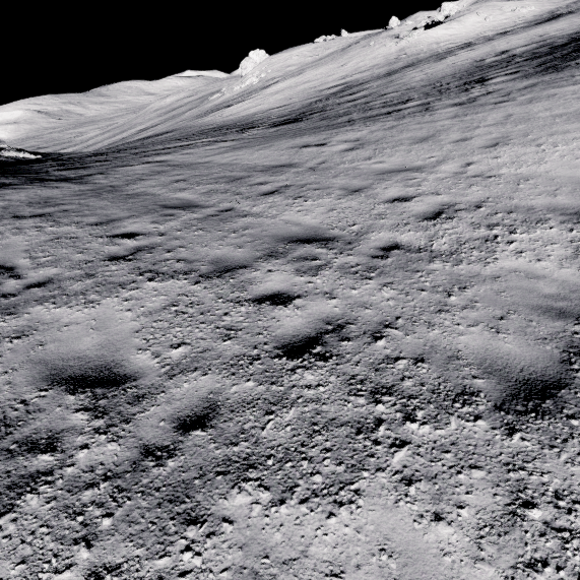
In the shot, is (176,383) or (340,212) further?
(340,212)

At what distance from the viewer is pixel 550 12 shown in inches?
1260

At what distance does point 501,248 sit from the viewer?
513 centimetres

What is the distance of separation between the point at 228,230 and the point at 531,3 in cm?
5015

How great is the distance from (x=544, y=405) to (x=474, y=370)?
1.91 ft

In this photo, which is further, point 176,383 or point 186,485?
point 176,383

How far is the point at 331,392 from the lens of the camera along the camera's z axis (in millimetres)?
3140

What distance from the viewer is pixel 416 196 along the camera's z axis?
277 inches

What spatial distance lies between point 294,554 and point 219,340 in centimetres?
228

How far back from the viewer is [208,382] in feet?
11.0

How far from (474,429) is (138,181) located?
12329mm

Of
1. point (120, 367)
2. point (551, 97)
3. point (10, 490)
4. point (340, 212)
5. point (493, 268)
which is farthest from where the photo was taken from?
point (551, 97)

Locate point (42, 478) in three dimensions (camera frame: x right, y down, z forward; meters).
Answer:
(-2.05, 1.56, 2.59)

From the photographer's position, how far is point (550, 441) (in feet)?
8.58

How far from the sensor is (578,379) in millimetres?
3092

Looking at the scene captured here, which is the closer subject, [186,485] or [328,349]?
[186,485]

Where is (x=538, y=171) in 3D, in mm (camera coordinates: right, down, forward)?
(5217, -2496, 7065)

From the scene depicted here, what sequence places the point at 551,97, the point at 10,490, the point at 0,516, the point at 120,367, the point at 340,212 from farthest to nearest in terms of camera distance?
the point at 551,97, the point at 340,212, the point at 120,367, the point at 10,490, the point at 0,516

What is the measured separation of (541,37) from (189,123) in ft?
107

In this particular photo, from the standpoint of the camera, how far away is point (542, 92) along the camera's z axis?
37.1ft

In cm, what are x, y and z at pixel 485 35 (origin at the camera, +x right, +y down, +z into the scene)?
(1820, -2387, 3152)

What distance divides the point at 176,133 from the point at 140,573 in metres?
34.7

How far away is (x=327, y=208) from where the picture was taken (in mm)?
7185
